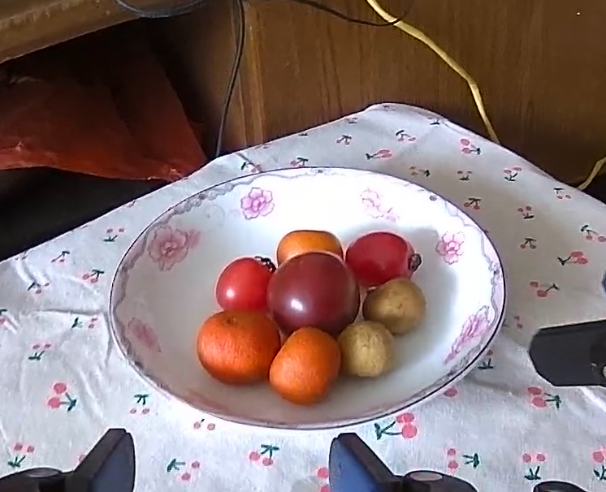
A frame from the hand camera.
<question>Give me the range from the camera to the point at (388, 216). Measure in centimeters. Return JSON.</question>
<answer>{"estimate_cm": 32.6}</answer>
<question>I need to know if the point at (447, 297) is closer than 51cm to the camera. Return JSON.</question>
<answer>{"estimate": true}</answer>
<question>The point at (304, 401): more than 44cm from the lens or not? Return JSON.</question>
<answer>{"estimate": false}</answer>
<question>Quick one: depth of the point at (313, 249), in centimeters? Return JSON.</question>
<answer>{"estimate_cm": 28.2}</answer>
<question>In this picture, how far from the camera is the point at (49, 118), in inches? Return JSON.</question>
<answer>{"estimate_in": 15.7}</answer>
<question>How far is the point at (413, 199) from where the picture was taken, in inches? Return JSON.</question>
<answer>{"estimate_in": 12.5}</answer>
